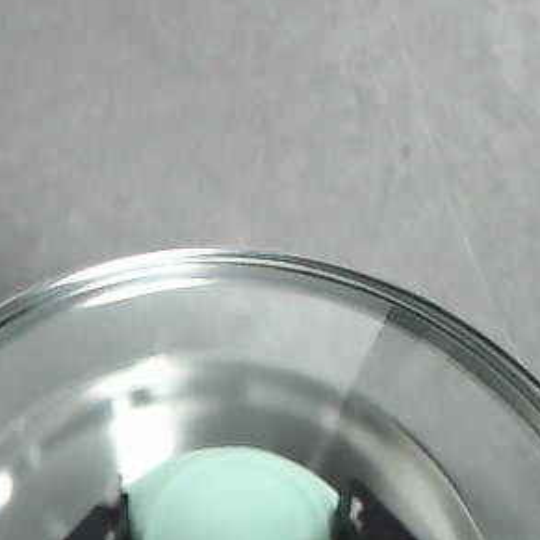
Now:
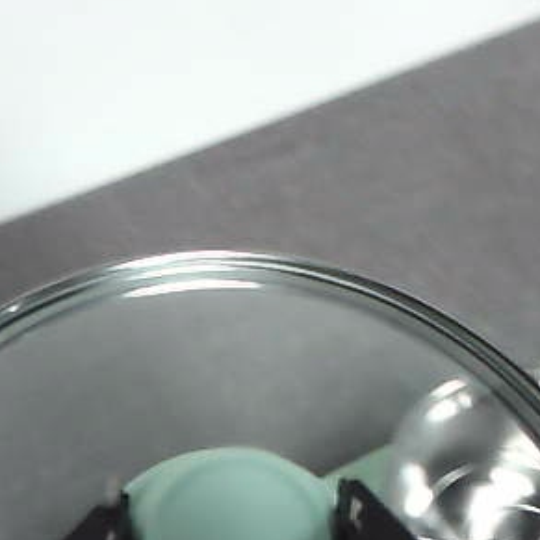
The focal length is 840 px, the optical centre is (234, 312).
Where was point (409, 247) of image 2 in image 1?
[69, 181]
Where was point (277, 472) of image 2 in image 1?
moved
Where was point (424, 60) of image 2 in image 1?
out of view
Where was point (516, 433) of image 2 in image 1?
moved
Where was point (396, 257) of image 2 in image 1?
[51, 198]
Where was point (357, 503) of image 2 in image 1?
on the gripper
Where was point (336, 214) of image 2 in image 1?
out of view
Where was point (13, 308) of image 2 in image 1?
moved
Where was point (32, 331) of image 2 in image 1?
moved
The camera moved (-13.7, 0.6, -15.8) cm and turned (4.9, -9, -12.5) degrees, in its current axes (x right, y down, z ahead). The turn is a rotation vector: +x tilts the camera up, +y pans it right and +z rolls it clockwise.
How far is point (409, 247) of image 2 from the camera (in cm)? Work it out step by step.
Match in image 1: (69, 181)
Lens distortion: small
Corrected for the turn = (69, 181) rotated by (-4.9, 9, 12.5) degrees = (227, 237)
Shift in x = 227 - 409 = -182 px
Pixels from centre = 227 - 234 = -7 px
Depth = (focal length · move right - pixels from centre · move ahead) / shift = (840 · (-13.7) - (-7) · (-15.8)) / (-182) = (-11508 - 110.6) / (-182) = -11618.6 / (-182) = 63.8 cm
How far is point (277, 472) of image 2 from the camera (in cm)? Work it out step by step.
Match in image 1: it moved, so can't triangulate
Depth by eye ≈ 11.6 cm
